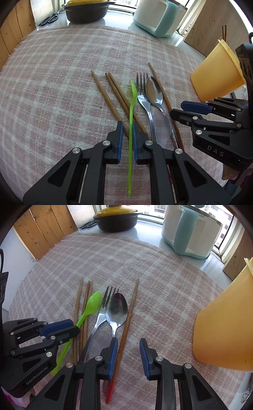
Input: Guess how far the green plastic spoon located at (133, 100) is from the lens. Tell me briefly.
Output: The green plastic spoon located at (133, 100) sits about 0.145 m away.
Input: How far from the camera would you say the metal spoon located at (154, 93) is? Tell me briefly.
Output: Somewhere near 0.154 m.
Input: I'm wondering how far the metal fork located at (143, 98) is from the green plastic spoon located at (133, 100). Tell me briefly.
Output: Just about 0.019 m.
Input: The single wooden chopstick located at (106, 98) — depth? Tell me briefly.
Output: Looks like 0.141 m.
